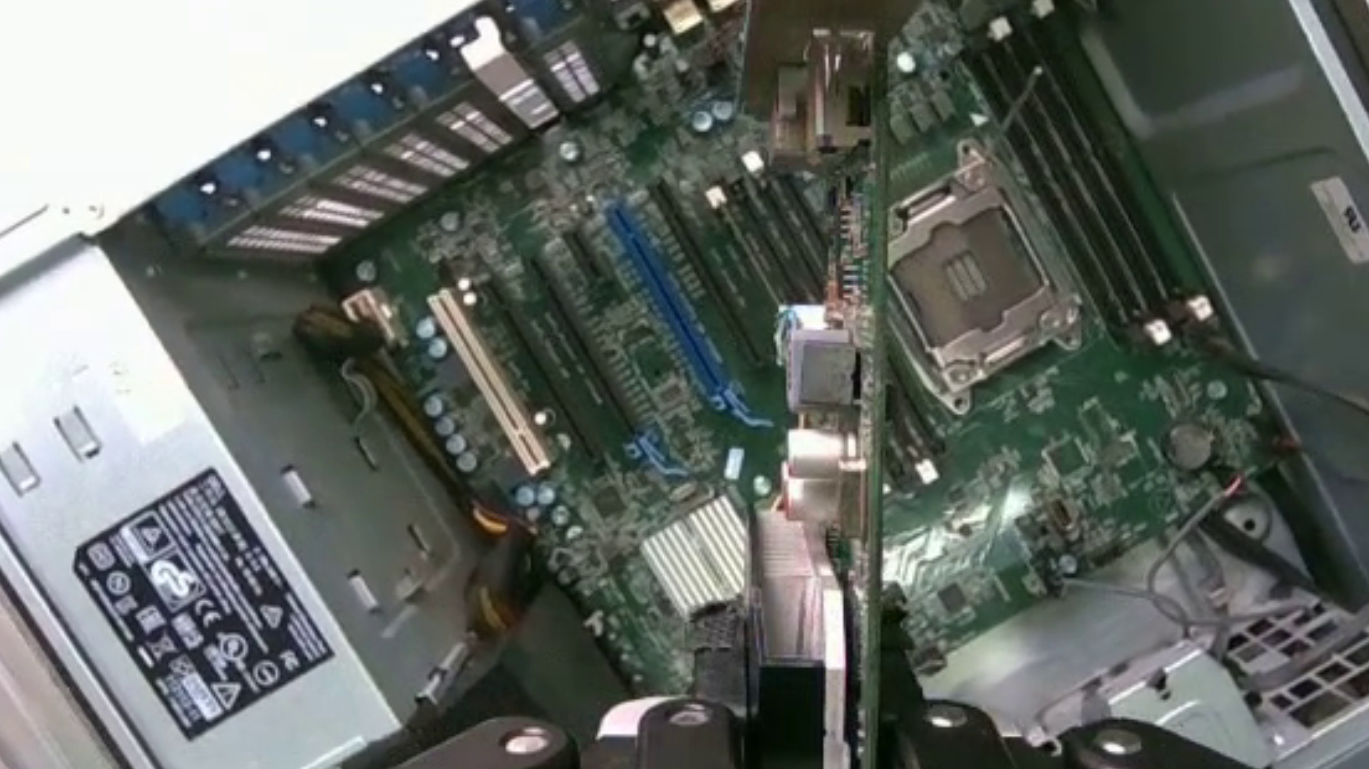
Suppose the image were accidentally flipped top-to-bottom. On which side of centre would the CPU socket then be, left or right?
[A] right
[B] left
A

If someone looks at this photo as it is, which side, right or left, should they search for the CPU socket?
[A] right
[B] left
A

